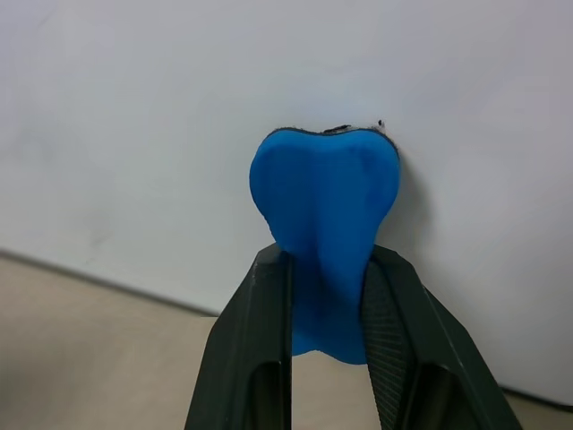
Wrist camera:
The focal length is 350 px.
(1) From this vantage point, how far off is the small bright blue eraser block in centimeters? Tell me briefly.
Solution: 8.1 centimeters, roughly.
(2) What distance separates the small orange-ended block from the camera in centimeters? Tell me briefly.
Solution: The camera can't see the small orange-ended block from here.
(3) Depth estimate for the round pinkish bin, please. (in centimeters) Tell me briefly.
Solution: I can't spot any round pinkish bin.
